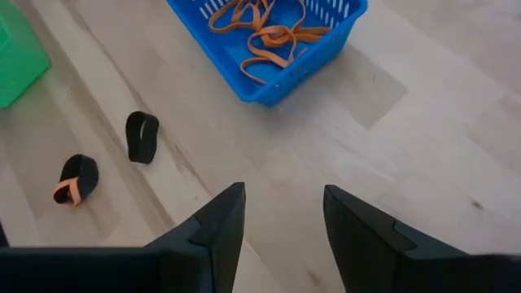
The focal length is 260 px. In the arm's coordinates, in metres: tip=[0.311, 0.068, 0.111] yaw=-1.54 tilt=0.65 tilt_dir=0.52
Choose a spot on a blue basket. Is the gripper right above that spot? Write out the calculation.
Blue basket: pixel (309, 56)
Going straight down, the gripper lands at: (322, 198)
Gap right in the picture ≈ 0.002 m
Gap up in the picture ≈ 0.098 m
Picture right, in the arm's axes = (cos(yaw), sin(yaw)) = (cos(-1.54), sin(-1.54)) = (0.031, -1.000)
Picture up, in the arm's axes = (-sin(yaw), cos(yaw)) = (1.000, 0.031)
Move = gap right × picture right + gap up × picture up = 0.002 × (0.031, -1.000) + 0.098 × (1.000, 0.031) = (0.098, 0.001) m
Target = tip + move = (0.311, 0.068) + (0.098, 0.001) = (0.409, 0.069) m
Distance to move = √(0.098² + 0.001²) = 0.098 m
Lined up (within 0.02 m)? 0.098 ≥ 0.02, so no
